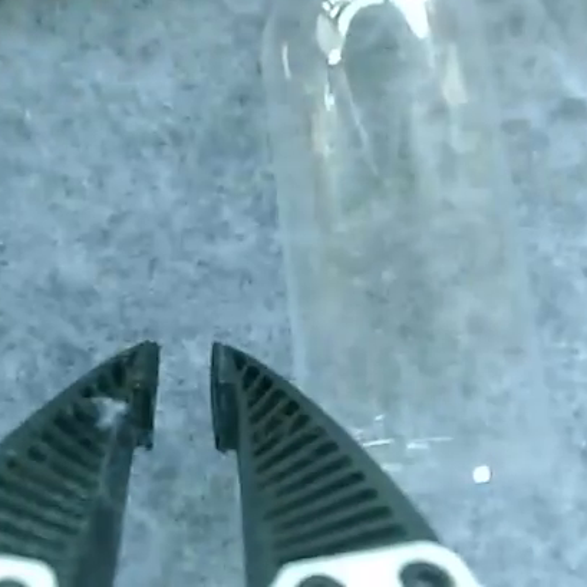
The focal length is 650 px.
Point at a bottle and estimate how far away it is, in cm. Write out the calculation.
Position in the image: (411, 299)
Endpoints: (280, 218), (508, 177)
Apparent span = sqrt((508 - 280)^2 + (218 - 177)^2) = 232 px
Actual span: about 5.0 cm
Distance from the camera = focal length * actual span / apparent span = 650 * 5.0 / 232 = 14.0 cm
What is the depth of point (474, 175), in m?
0.142
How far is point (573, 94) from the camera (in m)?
0.144
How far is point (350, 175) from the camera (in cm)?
14.2
